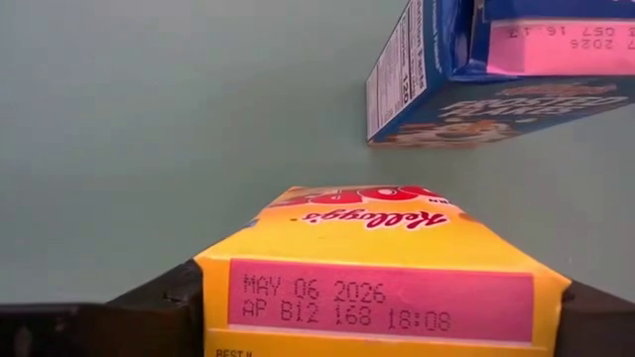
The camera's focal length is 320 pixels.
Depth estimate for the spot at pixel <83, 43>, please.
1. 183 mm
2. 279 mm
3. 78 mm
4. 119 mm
1
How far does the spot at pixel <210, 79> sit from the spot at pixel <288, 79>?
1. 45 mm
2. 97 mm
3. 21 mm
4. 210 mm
1
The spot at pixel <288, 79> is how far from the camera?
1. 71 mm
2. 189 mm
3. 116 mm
2
